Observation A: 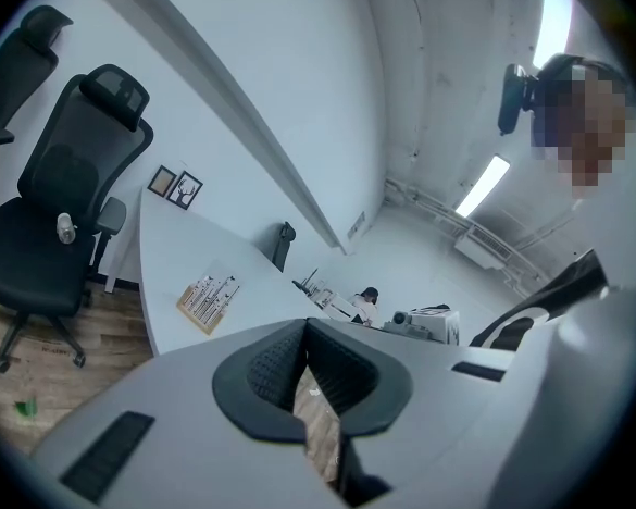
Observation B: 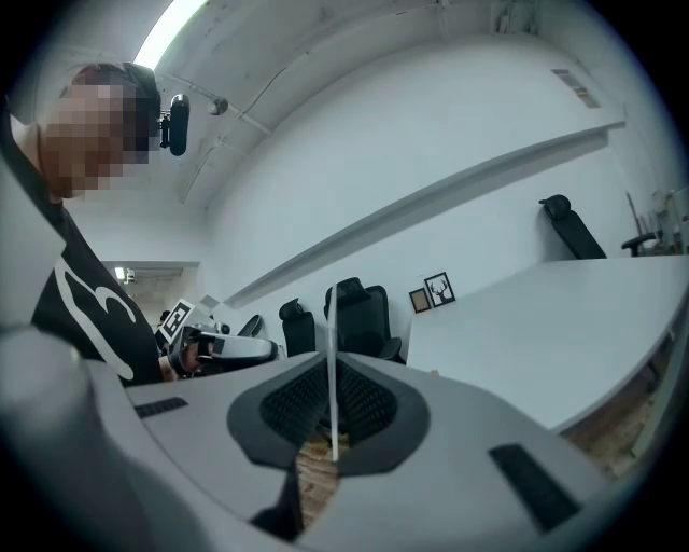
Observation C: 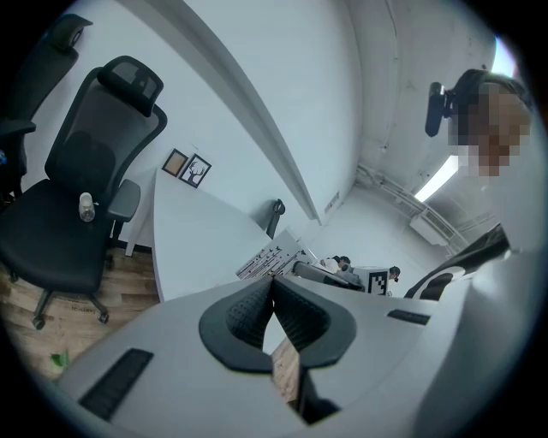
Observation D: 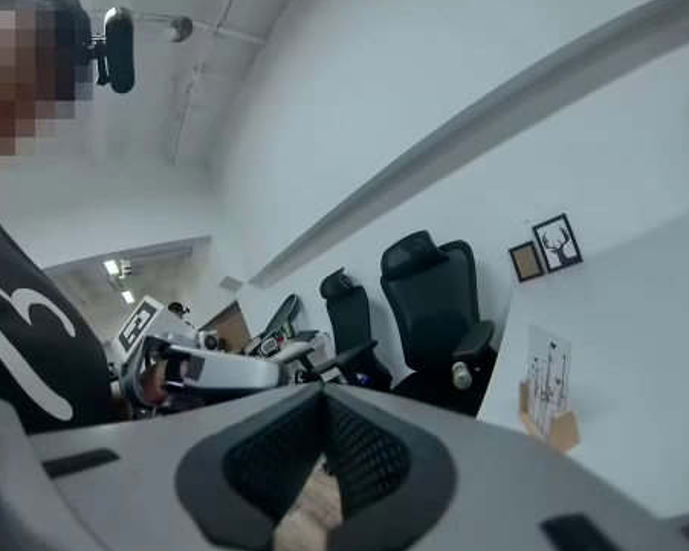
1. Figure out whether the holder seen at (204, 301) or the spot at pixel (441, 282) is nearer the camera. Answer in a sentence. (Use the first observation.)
Looking at the spot at pixel (441, 282) and the holder seen at (204, 301), what sits nearer the lens is the holder seen at (204, 301).
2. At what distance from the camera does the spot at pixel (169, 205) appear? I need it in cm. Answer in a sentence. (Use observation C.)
The spot at pixel (169, 205) is at a depth of 43 cm.
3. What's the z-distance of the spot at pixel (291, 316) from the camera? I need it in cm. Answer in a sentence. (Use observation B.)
The camera is separated from the spot at pixel (291, 316) by 138 cm.
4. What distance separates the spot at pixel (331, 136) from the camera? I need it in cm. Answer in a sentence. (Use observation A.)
The estimated depth of the spot at pixel (331, 136) from the camera is 122 cm.
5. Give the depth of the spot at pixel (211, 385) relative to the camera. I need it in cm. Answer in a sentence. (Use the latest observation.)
Measured from the camera, the spot at pixel (211, 385) is 13 cm away.
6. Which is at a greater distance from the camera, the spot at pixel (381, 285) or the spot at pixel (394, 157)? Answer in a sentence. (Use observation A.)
Of the two, the spot at pixel (381, 285) and the spot at pixel (394, 157), the farther is the spot at pixel (381, 285).
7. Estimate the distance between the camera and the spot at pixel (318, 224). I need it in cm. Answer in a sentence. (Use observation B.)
Judging by eye, the spot at pixel (318, 224) is 117 cm from the camera.
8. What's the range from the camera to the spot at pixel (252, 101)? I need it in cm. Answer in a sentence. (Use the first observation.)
The spot at pixel (252, 101) lies at roughly 62 cm from the camera.
